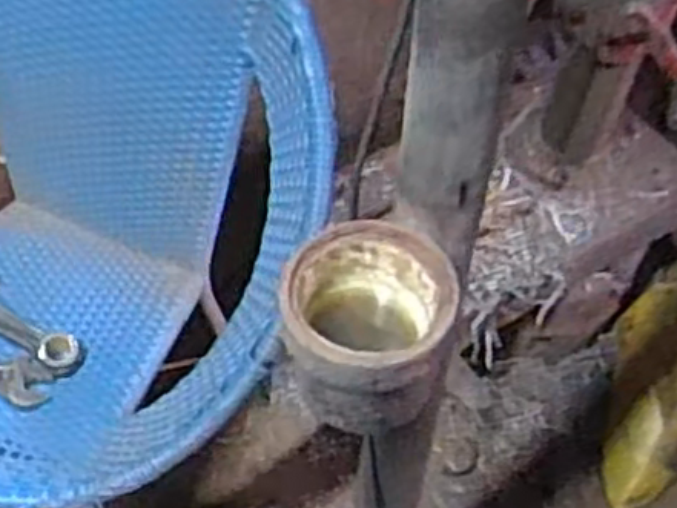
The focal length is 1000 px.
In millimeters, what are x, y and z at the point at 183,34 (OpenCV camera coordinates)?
(-185, -258, 1203)

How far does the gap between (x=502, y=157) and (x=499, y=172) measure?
2.5 centimetres

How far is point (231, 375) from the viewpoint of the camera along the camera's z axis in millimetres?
1062

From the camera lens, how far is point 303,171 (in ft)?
3.494

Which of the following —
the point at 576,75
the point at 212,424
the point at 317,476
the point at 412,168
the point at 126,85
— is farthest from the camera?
the point at 317,476

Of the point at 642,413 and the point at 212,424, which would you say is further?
the point at 642,413

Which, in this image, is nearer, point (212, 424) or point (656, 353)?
point (212, 424)

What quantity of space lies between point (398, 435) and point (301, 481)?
2.645 feet

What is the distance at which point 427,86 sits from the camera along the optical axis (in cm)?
59.1

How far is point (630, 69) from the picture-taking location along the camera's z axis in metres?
1.539

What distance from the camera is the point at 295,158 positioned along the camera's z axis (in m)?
1.073

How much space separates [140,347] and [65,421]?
13.6 cm

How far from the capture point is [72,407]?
120.2 centimetres

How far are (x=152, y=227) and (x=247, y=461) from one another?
0.544 m

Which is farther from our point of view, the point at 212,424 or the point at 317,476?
the point at 317,476

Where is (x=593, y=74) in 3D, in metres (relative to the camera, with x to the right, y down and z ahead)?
(0.367, -0.258, 1.549)

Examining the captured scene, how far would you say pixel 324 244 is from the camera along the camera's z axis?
0.681 meters

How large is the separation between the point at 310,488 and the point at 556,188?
639mm

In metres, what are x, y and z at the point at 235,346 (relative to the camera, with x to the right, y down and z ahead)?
(-0.111, 0.099, 1.075)

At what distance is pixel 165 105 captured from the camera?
1.254m

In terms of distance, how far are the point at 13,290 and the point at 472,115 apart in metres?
0.890

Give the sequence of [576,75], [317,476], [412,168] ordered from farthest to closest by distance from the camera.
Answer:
[317,476] > [576,75] > [412,168]

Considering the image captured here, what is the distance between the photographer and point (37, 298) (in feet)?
4.288
